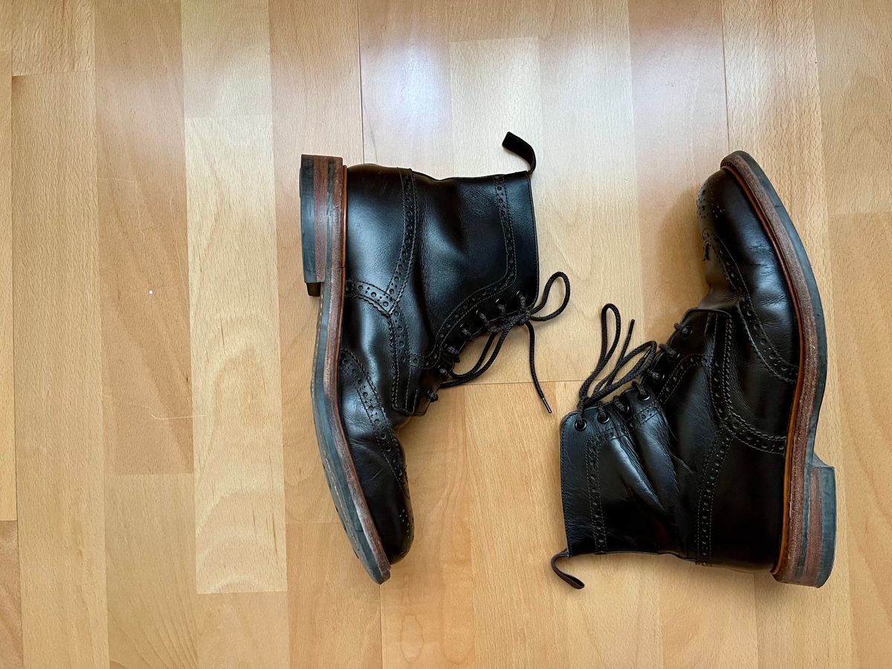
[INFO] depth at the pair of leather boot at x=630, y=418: 672 mm
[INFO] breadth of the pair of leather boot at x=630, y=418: 386 mm
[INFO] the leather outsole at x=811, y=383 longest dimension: 298 mm
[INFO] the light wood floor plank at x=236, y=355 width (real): 65 mm
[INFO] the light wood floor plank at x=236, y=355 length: 357 mm
